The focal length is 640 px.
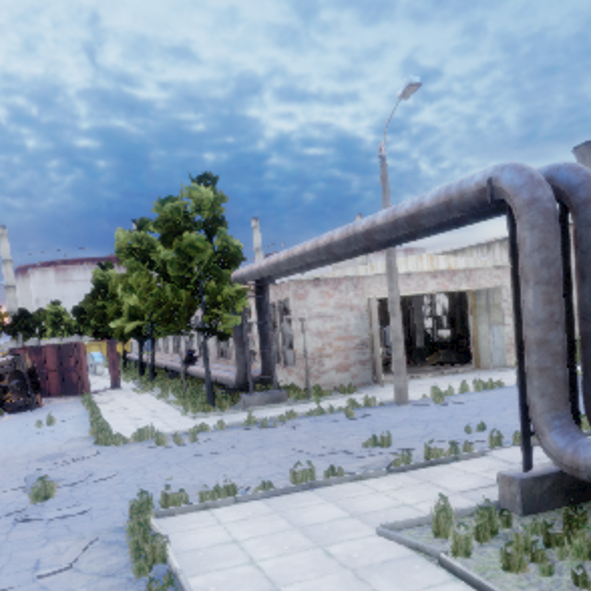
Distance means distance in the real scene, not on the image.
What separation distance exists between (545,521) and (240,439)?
11.1 m

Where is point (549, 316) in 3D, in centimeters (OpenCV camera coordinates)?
(361, 35, 905)

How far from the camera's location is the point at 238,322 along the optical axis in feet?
80.8

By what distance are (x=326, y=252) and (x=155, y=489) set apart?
701 cm

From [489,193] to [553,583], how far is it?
556 centimetres

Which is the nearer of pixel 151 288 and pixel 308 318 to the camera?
pixel 151 288

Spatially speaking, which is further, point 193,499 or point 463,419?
point 463,419

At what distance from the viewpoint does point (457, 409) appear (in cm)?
2011

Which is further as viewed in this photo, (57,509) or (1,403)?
(1,403)

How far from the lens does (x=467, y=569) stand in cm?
729

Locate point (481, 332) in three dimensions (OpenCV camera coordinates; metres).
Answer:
(8.89, 1.95, 30.42)

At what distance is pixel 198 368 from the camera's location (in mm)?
33165

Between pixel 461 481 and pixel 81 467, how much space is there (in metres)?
9.92

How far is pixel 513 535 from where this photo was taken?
318 inches

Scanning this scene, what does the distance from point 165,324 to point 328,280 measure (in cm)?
775

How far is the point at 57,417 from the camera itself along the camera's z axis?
2794 cm

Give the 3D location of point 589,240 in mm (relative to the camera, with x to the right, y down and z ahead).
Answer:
(4329, -746, 9500)

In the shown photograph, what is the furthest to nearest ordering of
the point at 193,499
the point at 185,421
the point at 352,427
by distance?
the point at 185,421
the point at 352,427
the point at 193,499

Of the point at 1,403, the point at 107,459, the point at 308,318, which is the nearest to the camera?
the point at 107,459

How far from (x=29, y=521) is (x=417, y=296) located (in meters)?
27.9

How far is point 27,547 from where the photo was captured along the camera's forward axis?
33.3 ft

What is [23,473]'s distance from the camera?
16273 mm

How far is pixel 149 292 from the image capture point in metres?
25.1
